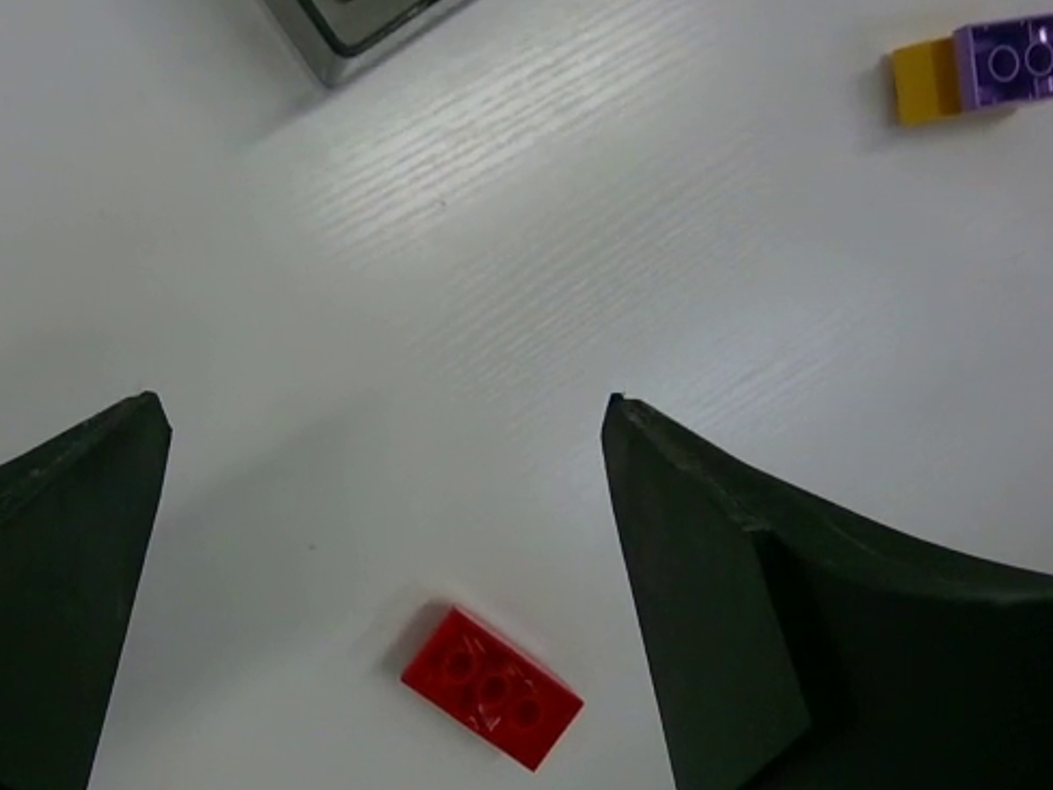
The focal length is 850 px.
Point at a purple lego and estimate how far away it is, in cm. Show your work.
Pixel: (1028, 59)
Endpoints: (1027, 17), (1037, 99)
Size in pixels = √((1037 − 1027)² + (99 − 17)²) = 83 px
True size ≈ 3.1 cm
Depth = focal length × true size / size in pixels = 850 × 3.1 / 83 = 31.7 cm
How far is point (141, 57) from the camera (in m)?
0.29
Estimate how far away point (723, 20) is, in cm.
33.3
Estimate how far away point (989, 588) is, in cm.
6.2
